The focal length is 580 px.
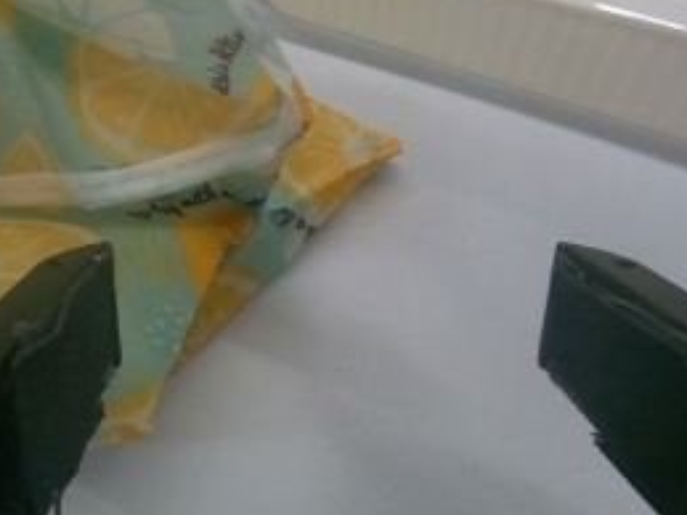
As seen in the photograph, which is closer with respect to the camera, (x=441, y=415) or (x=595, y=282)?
(x=595, y=282)

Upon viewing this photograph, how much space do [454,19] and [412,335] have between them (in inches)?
4.66

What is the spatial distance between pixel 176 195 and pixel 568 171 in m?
0.13

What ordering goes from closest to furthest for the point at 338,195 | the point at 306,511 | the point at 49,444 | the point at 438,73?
the point at 49,444 < the point at 306,511 < the point at 338,195 < the point at 438,73

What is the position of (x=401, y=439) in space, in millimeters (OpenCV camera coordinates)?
(14, 44, 143)

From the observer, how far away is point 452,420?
0.480 feet

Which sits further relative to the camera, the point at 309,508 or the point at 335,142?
the point at 335,142

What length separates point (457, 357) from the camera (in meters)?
0.16

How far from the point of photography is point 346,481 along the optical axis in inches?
5.36

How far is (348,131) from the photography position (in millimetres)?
177

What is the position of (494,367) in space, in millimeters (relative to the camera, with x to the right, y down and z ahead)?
(39, 28, 156)

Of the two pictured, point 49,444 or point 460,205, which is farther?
point 460,205

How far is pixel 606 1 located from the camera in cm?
25.8

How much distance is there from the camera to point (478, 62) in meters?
0.22

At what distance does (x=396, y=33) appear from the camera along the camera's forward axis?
0.22 meters

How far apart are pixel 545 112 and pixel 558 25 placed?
0.102 ft

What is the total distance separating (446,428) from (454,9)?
143 mm

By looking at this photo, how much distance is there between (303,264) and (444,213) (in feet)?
0.16

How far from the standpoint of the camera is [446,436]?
14.4 centimetres

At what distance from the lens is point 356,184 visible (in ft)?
0.58

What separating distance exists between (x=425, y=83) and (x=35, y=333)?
0.19m

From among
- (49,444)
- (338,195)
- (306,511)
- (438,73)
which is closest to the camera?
(49,444)

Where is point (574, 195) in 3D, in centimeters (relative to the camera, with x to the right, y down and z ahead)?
(7.3, -2.0, 19.2)
